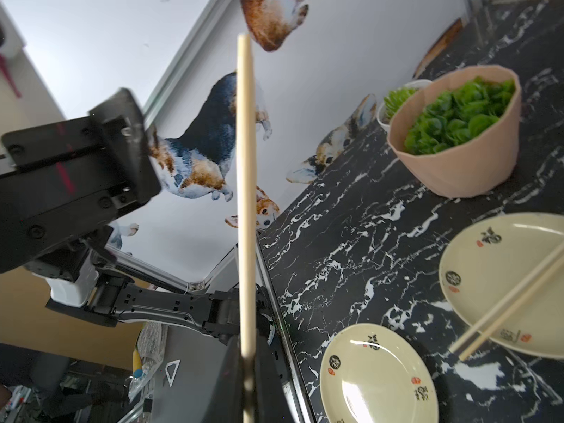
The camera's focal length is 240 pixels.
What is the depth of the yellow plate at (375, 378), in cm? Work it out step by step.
Actual size ≈ 14.5 cm
Edges: (320, 373), (428, 373)
Size in pixels = 428 - 320 = 108 px
Distance = focal length × actual size / size in pixels = 240 × 14.5 / 108 = 32.2 cm
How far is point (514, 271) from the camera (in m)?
0.274
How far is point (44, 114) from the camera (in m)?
0.159
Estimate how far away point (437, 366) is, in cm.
28.9
